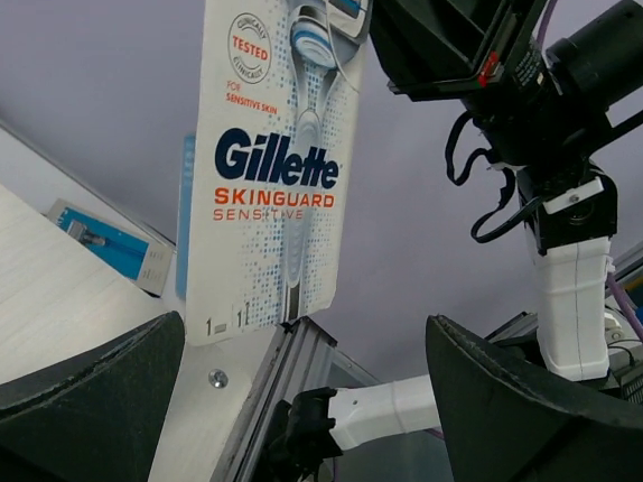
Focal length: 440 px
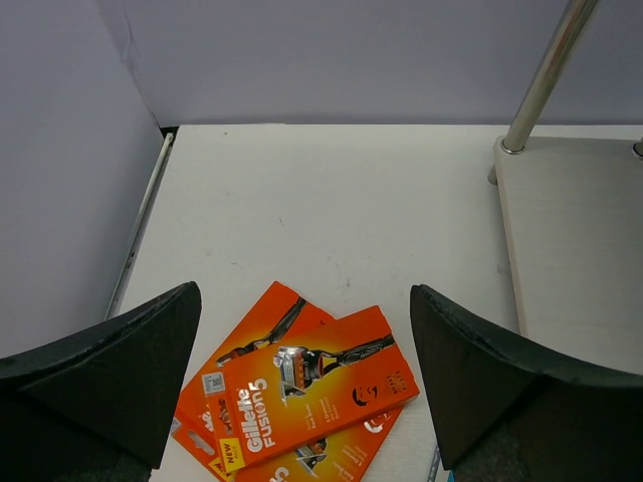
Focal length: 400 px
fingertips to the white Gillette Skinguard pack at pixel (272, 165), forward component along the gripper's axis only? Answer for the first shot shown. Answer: 67 mm
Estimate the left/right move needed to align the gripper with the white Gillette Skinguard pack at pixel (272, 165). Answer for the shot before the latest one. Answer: 16 mm to the left
